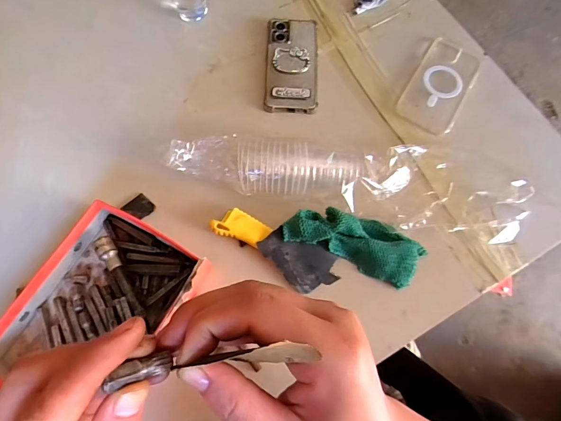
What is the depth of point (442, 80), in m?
0.55
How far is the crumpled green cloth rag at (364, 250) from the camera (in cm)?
44.7
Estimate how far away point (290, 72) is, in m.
0.54
